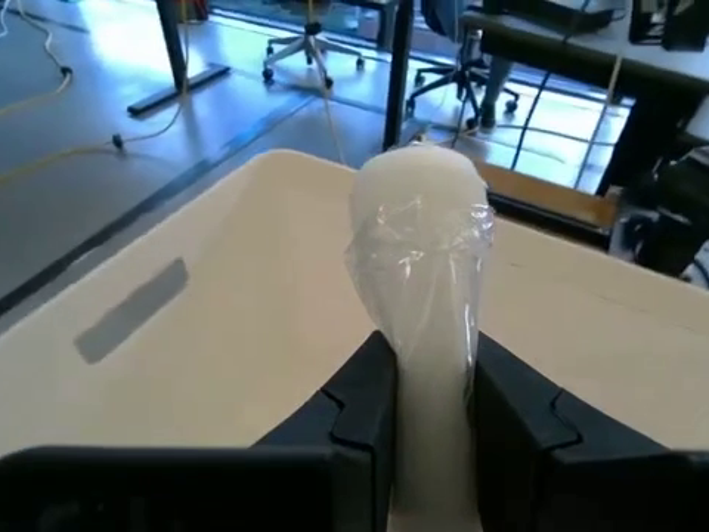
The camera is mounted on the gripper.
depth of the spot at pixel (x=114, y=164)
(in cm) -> Depth: 220.5 centimeters.
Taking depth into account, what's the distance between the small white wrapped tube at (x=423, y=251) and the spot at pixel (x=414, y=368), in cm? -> Somewhere around 2.2 centimeters.
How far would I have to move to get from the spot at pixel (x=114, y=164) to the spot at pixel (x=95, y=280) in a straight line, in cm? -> Approximately 223.1 centimeters.
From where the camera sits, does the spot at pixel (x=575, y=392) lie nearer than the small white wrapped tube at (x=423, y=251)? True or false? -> false
